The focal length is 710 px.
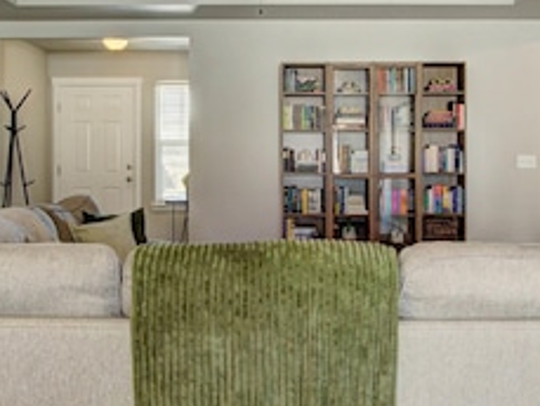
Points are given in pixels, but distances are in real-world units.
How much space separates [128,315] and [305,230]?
14.6 ft

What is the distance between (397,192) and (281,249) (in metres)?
4.51

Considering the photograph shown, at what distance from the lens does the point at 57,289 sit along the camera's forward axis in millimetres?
1858

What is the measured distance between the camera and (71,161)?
26.5 ft

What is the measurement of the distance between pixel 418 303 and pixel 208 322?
536mm

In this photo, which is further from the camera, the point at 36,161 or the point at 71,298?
the point at 36,161

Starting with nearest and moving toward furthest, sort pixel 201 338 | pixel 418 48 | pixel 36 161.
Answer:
pixel 201 338 → pixel 418 48 → pixel 36 161

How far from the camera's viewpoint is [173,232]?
319 inches

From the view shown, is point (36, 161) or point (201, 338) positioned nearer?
point (201, 338)

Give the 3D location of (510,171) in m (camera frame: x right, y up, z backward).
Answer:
(2.06, 0.28, -6.15)

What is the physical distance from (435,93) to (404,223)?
115cm

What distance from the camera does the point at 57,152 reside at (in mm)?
8092

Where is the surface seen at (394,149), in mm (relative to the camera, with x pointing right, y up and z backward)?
(1092, 477, -6270)

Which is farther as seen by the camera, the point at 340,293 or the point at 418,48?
the point at 418,48

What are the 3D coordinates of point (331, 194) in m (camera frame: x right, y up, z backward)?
(0.52, 0.08, -6.08)

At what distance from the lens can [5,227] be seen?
275 cm

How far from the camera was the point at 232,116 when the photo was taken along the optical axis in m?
6.05

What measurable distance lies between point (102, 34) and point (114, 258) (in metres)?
4.56

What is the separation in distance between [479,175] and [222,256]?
471 centimetres

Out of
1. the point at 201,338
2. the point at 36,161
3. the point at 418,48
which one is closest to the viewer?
the point at 201,338

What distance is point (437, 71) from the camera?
242 inches

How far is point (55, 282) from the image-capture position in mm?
1855

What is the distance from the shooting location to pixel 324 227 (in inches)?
243
